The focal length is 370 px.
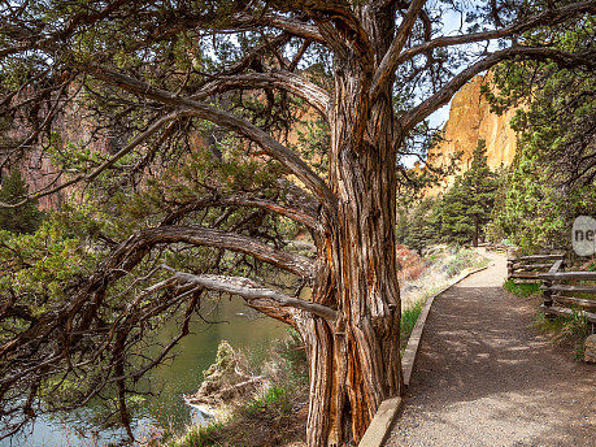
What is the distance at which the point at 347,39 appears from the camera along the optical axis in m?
3.71

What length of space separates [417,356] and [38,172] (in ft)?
19.3

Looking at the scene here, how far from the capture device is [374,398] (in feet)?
13.0

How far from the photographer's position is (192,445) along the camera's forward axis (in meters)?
6.09

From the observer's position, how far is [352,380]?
4.03 m

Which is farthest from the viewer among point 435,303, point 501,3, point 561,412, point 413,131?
point 435,303

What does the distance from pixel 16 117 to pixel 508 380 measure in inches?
277

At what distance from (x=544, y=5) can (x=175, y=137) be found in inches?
202

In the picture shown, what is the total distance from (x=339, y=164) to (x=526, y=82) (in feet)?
14.1

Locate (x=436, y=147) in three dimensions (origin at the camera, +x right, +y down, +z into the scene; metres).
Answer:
(2.87, -1.51, 7.21)

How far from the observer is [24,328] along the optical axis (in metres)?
4.51

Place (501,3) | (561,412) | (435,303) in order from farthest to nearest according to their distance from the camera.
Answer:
(435,303), (501,3), (561,412)

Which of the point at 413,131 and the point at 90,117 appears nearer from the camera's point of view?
the point at 90,117

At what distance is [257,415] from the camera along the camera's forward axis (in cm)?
633

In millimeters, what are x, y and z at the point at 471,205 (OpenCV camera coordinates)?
(14517, -1368, 28792)

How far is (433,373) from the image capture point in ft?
17.3

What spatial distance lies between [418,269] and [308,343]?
23569 mm

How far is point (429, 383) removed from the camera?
16.0 feet

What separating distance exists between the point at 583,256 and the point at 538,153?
3.75 meters

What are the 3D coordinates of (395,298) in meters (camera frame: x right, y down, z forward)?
(1.11, 0.83, 3.95)

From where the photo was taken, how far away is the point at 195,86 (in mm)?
4484

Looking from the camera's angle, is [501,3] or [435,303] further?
[435,303]

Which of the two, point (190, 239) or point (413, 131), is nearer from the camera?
point (190, 239)
